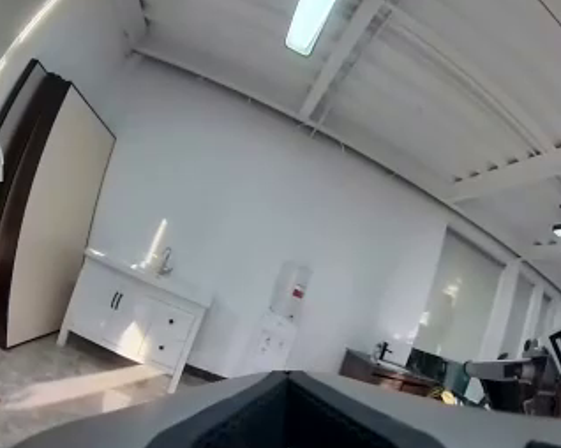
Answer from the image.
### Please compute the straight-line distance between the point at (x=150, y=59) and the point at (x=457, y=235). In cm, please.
444.8cm

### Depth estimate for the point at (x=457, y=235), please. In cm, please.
330.6cm

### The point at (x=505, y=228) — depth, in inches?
123.5in

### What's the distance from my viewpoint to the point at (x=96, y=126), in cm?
197.3cm

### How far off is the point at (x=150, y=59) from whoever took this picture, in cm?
256.2cm

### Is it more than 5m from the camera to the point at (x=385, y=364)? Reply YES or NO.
NO

